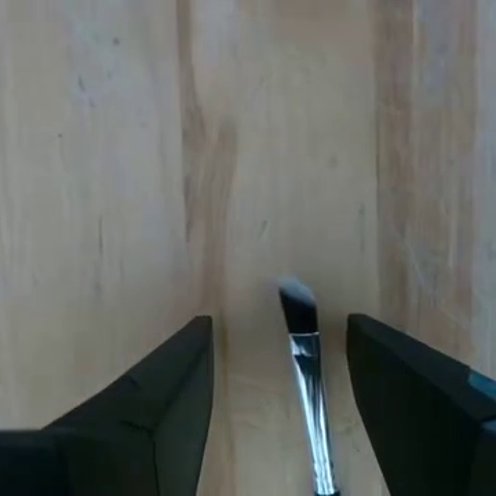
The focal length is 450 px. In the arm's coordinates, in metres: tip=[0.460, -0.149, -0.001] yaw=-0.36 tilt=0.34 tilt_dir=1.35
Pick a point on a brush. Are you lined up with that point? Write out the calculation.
Brush: at (303, 365)
Where the gripper would land: (273, 330)
Offset right in the image ≈ 0.006 m
Offset up in the image ≈ -0.008 m
Image right, in the arm's axes = (cos(yaw), sin(yaw)) = (cos(-0.36), sin(-0.36)) = (0.936, -0.352)
Image up, in the arm's axes = (-sin(yaw), cos(yaw)) = (0.352, 0.936)
Move = offset right × image right + offset up × image up = 0.006 × (0.936, -0.352) + (-0.008) × (0.352, 0.936) = (0.003, -0.010) m
Target = tip + move = (0.460, -0.149) + (0.003, -0.010) = (0.463, -0.159) m
Distance to move = √(0.003² + (-0.010)²) = 0.010 m
Lined up (within 0.02 m)? 0.010 < 0.02, so yes
